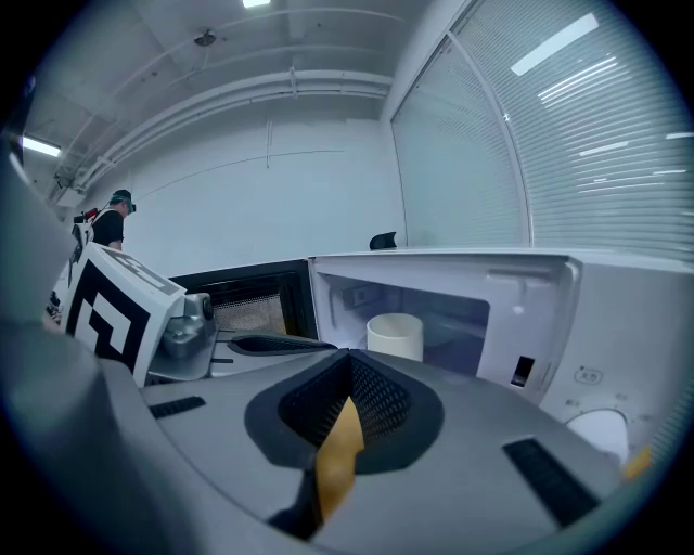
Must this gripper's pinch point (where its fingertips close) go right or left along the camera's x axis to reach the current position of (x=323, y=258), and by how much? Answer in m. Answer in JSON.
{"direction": "left", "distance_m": 0.038}

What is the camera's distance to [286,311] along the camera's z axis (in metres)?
0.322

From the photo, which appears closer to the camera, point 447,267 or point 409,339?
point 447,267

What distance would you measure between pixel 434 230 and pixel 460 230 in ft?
0.895

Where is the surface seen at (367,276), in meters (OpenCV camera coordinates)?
(0.022, 0.004, 0.194)

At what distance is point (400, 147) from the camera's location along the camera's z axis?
139.4cm

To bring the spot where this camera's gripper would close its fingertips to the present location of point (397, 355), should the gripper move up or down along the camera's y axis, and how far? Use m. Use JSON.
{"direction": "down", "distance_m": 0.056}

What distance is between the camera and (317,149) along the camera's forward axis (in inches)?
64.44

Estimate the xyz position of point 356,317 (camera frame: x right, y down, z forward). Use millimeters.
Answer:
(20, 114, 425)

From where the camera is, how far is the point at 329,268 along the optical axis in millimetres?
278

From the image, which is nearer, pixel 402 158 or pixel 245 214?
pixel 402 158

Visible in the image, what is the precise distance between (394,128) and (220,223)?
86.99 inches

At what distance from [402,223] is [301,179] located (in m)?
1.205

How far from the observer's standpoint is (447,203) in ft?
3.204

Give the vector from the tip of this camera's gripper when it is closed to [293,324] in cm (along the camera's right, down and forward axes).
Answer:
(-11.0, 5.4, 22.2)

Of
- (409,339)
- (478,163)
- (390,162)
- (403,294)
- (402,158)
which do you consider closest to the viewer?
(409,339)

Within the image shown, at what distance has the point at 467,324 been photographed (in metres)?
0.346

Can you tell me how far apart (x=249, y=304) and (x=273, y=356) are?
0.216 m

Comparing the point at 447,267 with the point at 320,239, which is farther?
the point at 320,239

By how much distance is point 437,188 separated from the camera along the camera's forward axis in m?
1.037

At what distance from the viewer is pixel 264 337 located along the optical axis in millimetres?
144

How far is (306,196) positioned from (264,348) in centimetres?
182.1

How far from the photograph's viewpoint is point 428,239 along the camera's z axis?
49.24 inches

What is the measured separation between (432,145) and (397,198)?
0.664m

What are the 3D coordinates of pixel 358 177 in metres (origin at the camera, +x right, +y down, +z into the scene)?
(0.112, -1.113, 1.723)

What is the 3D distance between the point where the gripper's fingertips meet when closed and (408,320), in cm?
18.4

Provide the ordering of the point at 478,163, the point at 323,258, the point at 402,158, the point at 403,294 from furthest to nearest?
the point at 402,158, the point at 478,163, the point at 403,294, the point at 323,258
